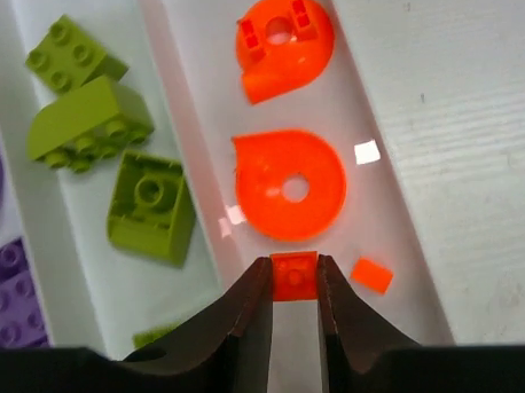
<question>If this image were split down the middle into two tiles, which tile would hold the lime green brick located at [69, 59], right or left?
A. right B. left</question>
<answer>B.</answer>
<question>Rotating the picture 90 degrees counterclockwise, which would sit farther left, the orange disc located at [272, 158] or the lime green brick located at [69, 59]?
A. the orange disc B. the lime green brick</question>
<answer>B.</answer>
